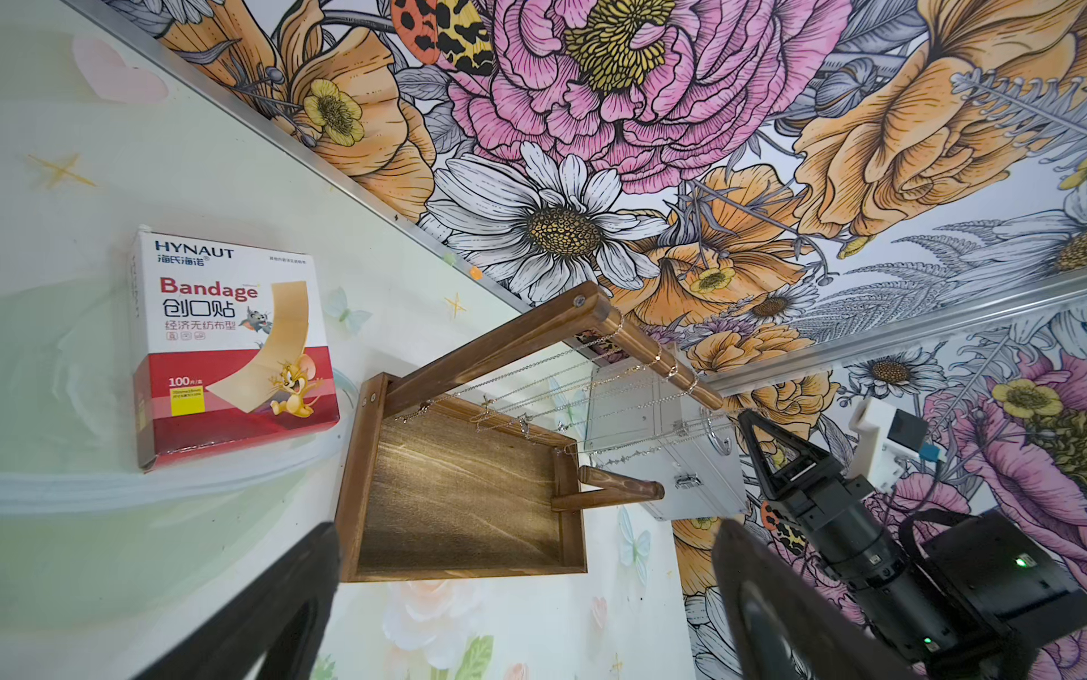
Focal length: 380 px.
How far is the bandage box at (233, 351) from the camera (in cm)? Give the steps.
Actual size ≈ 13.2 cm
Edge pixels: (228, 243), (238, 447)
Size in pixels = √((238 - 228)² + (447 - 243)²) = 204 px
Depth = focal length · actual size / size in pixels = 380 · 13.2 / 204 = 24.6 cm
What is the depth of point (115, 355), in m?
0.240
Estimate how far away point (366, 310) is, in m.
0.392
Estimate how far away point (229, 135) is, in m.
0.343
